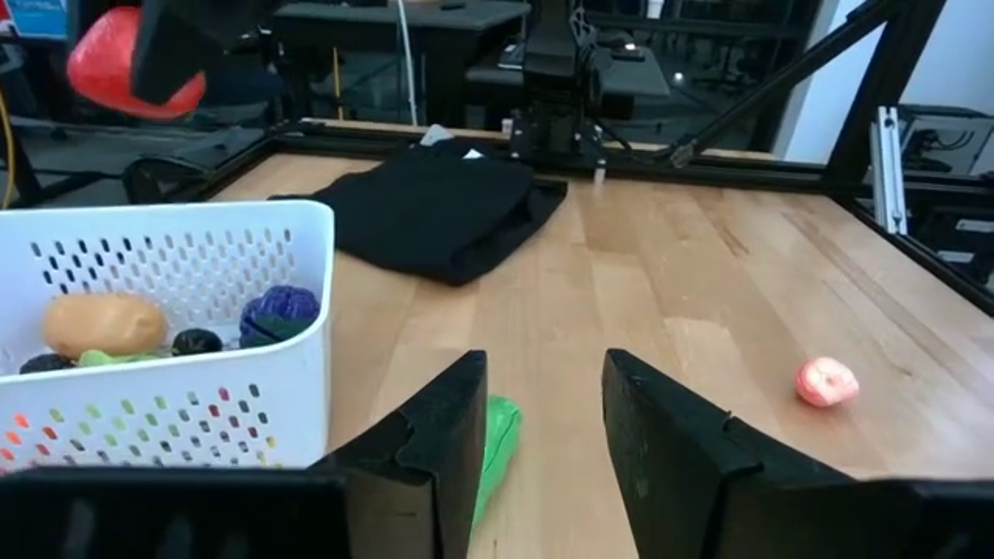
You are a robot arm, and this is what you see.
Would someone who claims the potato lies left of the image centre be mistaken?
No.
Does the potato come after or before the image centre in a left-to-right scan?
Before.
